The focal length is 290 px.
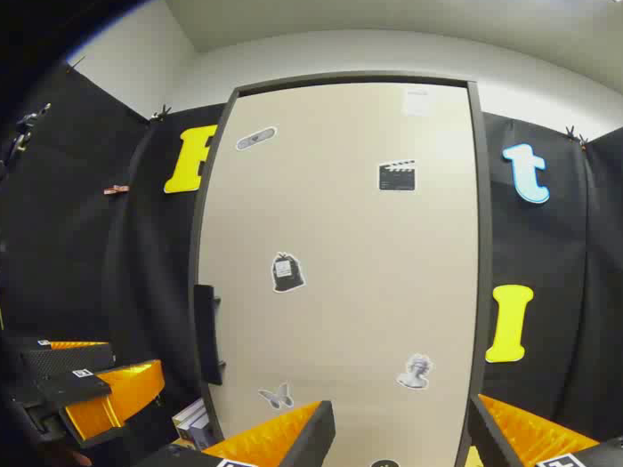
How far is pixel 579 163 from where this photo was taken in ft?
2.486

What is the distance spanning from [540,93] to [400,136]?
4.309 feet

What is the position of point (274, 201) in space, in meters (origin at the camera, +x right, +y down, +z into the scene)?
(-0.045, -0.043, 0.341)

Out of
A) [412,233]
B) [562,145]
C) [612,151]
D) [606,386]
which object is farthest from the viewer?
[562,145]

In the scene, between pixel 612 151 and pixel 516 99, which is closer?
pixel 612 151

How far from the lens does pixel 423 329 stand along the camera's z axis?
26.8 centimetres

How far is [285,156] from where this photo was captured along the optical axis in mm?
351

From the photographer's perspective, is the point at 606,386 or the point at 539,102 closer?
the point at 606,386

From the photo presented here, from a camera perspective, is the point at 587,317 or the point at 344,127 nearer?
the point at 344,127

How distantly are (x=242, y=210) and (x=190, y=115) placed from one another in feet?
2.984

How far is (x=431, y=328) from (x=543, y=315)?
2.648ft

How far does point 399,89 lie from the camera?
1.099 ft

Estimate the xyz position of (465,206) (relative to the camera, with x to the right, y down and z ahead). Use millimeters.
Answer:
(165, -38, 282)

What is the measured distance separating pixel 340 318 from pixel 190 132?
98.5 cm

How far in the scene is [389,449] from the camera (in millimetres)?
247

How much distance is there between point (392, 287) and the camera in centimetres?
28.5

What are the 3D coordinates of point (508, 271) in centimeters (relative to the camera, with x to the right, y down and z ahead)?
(63.7, 12.9, 76.8)

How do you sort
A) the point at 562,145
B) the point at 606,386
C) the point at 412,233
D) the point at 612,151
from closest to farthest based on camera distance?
the point at 412,233 < the point at 606,386 < the point at 612,151 < the point at 562,145

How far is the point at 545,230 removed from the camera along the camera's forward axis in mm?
754

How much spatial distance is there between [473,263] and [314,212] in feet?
0.614

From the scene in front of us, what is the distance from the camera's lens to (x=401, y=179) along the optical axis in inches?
12.03

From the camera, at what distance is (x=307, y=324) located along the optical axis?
0.301 meters

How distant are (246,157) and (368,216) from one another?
18.8cm
